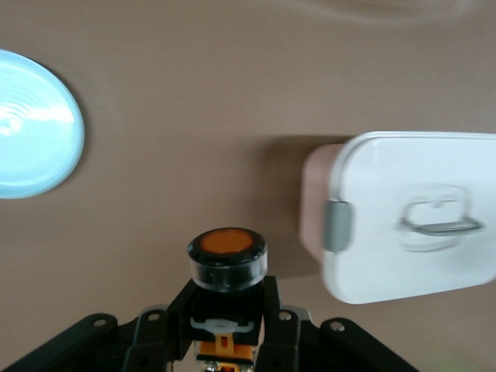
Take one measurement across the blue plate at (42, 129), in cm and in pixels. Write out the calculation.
Real span ~ 16.3 cm
Edge pixels: (41, 67), (41, 192)
Span in the image = 192 - 67 = 125 px
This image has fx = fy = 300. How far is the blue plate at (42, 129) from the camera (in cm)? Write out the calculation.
Distance = focal length * real span / span in the image = 300 * 16.3 / 125 = 39.1 cm
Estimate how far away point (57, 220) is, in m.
0.43
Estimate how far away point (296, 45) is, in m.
0.47
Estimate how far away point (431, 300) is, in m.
0.66
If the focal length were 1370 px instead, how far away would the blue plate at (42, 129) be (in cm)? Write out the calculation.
Distance = focal length * real span / span in the image = 1370 * 16.3 / 125 = 178.6 cm
